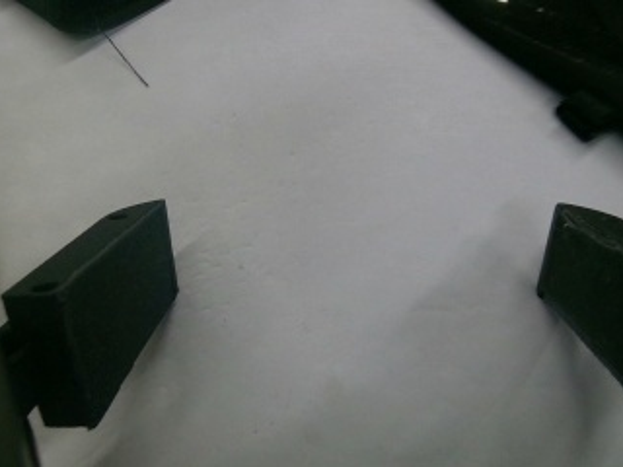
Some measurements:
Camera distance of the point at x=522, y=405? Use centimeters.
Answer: approx. 8.7 centimeters
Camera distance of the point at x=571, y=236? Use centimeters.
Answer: approx. 7.9 centimeters
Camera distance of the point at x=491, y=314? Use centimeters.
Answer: approx. 9.5 centimeters
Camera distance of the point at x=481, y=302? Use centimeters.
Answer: approx. 9.6 centimeters
